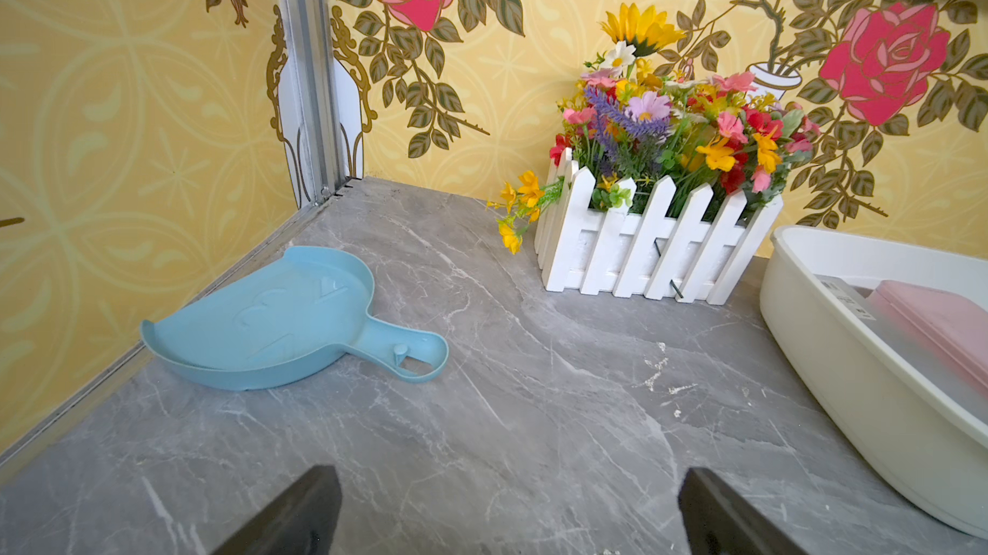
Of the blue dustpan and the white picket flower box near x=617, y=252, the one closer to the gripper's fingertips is the blue dustpan.
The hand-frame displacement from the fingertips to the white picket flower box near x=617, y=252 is 11.0 cm to the right, 4.6 cm down and 26.1 cm forward.
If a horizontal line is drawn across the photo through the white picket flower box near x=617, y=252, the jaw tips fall below it.
